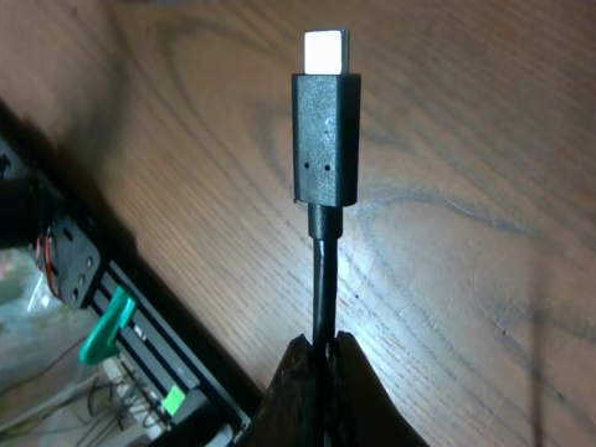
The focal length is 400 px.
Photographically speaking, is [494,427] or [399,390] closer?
[494,427]

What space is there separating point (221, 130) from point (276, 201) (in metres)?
0.068

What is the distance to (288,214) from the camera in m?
0.271

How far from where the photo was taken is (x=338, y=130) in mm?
82

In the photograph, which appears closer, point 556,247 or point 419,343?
point 556,247

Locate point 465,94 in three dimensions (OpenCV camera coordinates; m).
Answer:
(0.090, -0.069, 0.213)

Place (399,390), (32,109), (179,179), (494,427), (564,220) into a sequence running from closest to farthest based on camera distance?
1. (564,220)
2. (494,427)
3. (399,390)
4. (179,179)
5. (32,109)

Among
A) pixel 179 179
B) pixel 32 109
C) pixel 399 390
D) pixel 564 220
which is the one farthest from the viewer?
pixel 32 109

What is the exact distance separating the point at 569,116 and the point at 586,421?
0.153m

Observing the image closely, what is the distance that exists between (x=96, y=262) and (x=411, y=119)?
0.905 ft

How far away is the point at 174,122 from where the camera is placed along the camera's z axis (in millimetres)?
315

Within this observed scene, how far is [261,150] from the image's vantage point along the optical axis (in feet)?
0.911

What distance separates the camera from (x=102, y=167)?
35.9 cm

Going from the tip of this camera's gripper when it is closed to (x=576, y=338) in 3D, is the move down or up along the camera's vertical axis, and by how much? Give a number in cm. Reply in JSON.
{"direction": "down", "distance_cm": 2.3}

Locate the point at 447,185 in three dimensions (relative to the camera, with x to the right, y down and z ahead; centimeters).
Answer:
(8.3, -2.1, 22.0)

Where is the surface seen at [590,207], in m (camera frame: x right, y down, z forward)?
(0.142, -0.008, 0.189)

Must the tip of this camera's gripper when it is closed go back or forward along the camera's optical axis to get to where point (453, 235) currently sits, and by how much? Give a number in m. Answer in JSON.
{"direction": "forward", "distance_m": 0.126}

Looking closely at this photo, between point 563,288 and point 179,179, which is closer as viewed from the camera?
point 563,288

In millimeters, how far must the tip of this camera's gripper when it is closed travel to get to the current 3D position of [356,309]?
163

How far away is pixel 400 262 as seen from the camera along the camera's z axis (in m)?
0.237

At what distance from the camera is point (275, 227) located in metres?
0.277

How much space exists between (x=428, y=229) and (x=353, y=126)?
0.522 feet

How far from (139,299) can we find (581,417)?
0.304 m

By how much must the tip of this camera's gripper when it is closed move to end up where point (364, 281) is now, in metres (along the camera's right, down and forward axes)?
(0.038, 0.001, 0.154)

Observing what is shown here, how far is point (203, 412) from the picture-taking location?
0.290 m

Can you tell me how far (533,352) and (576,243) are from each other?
6.0cm

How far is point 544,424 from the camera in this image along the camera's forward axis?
205 millimetres
